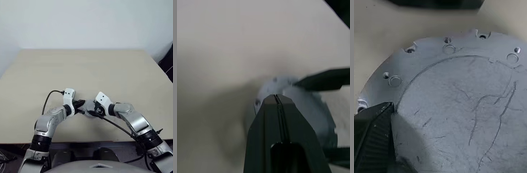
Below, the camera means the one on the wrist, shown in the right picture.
At what distance from the camera does the surface at column 433, row 98 appear? No need to be exact.
10 cm
Need depth of the lid at column 473, row 120 from the camera. No need to be exact.
10 cm
depth check: the surface at column 356, row 67 vs the surface at column 412, row 161, which is farther
the surface at column 356, row 67
How long would a straight line from the lid at column 473, row 120 to the surface at column 356, row 67 be? No need to be exact.
8 cm
From the camera, how far is the surface at column 488, row 140? No need to be exact.
9 cm
distance the surface at column 488, row 140 and the surface at column 425, row 8
No need to be exact.
5 cm
Does the gap between the lens and the surface at column 422, row 77 exceed 20 cm? Yes or no?
no
Compute the depth of the surface at column 425, row 8 in camera coordinates. No need to be exact.
9 cm
